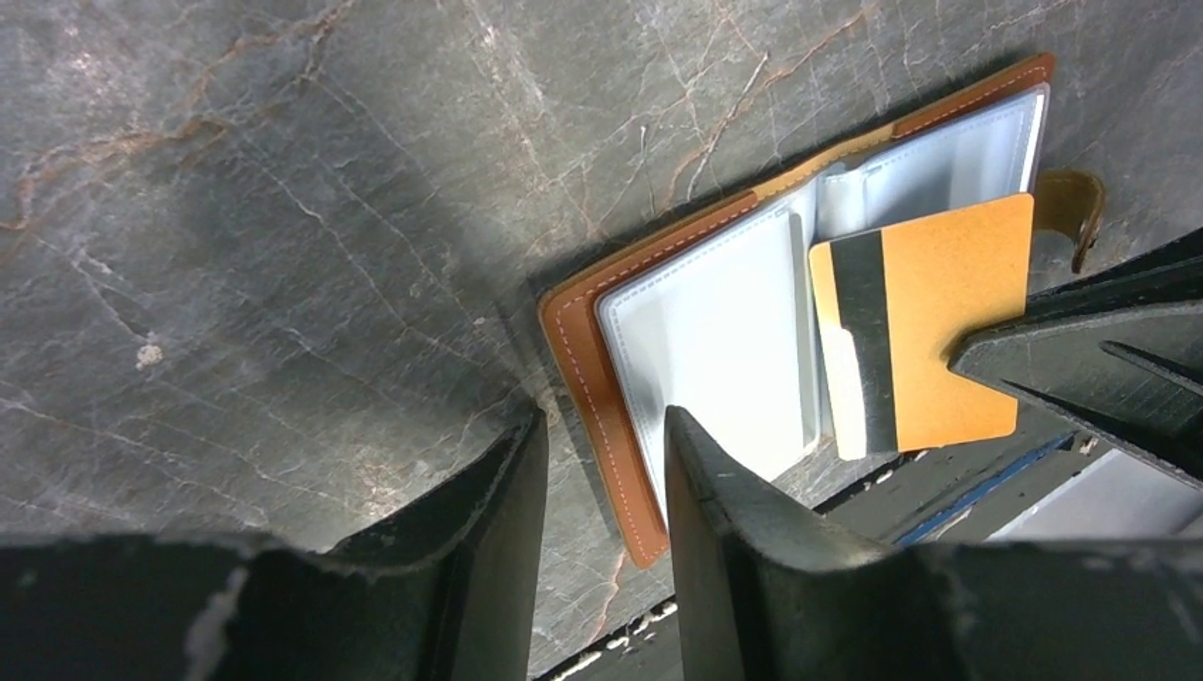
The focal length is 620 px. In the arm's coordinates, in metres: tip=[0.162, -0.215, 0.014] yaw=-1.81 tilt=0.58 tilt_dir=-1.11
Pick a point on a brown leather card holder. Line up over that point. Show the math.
Brown leather card holder: at (575, 348)
Spot straight below the gripper: (597, 411)
Offset right in the image: about -0.005 m
Offset up in the image: about 0.018 m
Image right, in the arm's axes = (cos(yaw), sin(yaw)) = (cos(-1.81), sin(-1.81)) = (-0.237, -0.972)
Image up, in the arm's axes = (-sin(yaw), cos(yaw)) = (0.972, -0.237)
Move = offset right * image right + offset up * image up = -0.005 * (-0.237, -0.972) + 0.018 * (0.972, -0.237) = (0.019, 0.001) m
Goal = tip + move = (0.162, -0.215) + (0.019, 0.001) = (0.181, -0.214) m
Distance to move = sqrt(0.019^2 + 0.001^2) = 0.019 m
Already lined up (within 0.02 m)? 0.019 < 0.02, so yes
